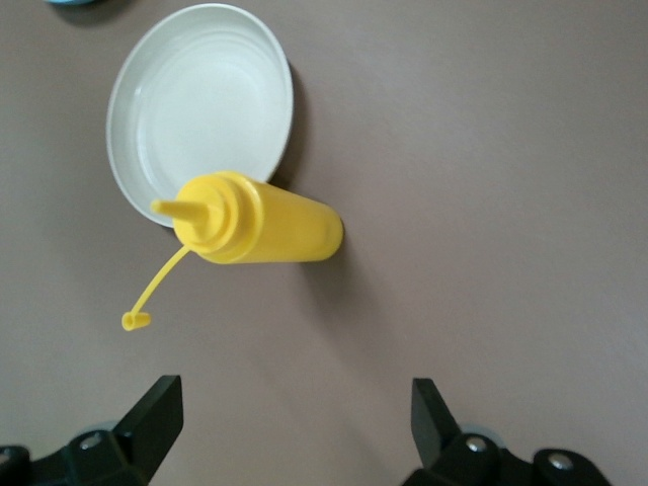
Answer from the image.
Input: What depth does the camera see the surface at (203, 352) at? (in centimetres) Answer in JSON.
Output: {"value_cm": 36.5}
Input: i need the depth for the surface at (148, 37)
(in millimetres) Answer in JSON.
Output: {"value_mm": 366}
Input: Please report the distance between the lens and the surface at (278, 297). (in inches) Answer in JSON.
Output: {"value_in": 13.4}
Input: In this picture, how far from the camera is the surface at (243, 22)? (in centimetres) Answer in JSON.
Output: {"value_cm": 33.6}
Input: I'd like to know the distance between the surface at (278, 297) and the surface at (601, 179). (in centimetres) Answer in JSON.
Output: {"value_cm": 25.4}
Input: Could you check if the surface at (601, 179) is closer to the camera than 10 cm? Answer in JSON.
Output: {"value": false}
